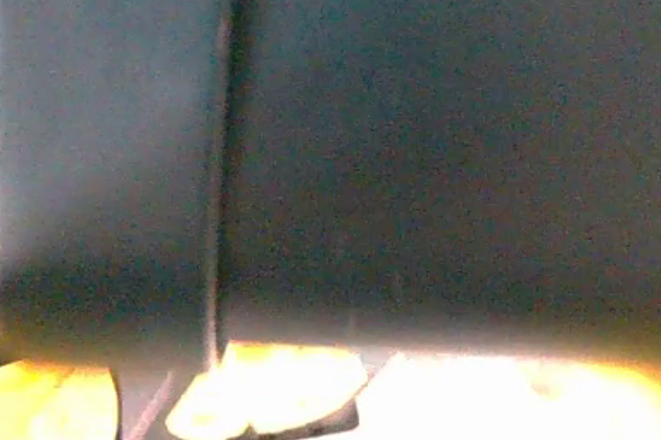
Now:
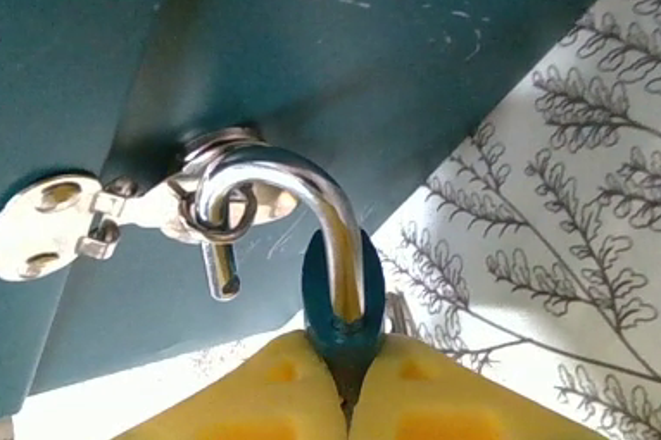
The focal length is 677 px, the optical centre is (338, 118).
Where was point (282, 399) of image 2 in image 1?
moved
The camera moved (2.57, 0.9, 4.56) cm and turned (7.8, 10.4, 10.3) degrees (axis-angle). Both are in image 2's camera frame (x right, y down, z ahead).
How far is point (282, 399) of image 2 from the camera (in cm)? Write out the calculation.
Match in image 1: it moved, so can't triangulate
Depth ≈ 7.4 cm
